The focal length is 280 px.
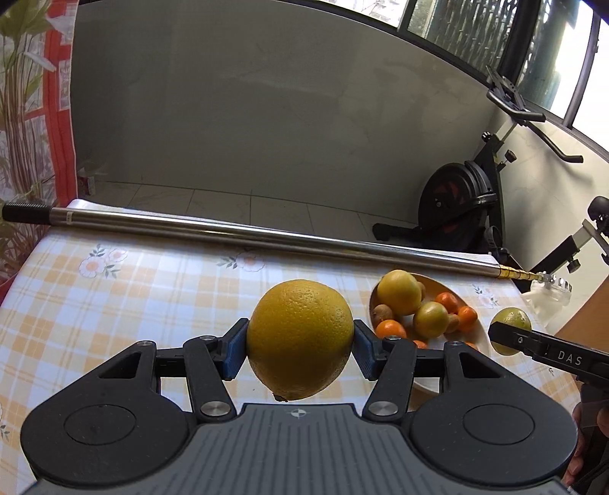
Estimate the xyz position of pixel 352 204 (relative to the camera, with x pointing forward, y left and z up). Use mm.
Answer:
(1539, -294, 294)

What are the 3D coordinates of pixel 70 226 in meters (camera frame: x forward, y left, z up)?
(0.320, 0.338, 0.046)

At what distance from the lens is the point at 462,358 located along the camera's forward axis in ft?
0.271

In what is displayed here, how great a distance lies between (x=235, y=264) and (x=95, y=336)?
0.198 m

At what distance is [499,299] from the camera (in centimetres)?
45.9

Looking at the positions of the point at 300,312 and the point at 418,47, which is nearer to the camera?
the point at 300,312

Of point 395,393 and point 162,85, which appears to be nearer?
point 395,393

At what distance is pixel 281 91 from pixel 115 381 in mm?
1286

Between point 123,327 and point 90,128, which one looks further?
point 90,128

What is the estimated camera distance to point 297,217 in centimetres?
139.6

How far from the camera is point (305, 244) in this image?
405mm

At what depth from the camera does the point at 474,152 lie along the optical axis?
4.458 feet

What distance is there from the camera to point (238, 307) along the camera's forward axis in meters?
0.313

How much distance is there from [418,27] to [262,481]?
1700 mm

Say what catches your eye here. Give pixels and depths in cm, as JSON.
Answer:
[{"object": "checked tablecloth", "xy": [114, 305], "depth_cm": 26.5}, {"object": "orange", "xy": [300, 339], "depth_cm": 11.3}]

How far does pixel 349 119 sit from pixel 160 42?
3.120 feet

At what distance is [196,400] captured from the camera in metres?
0.063

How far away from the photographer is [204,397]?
2.56 inches
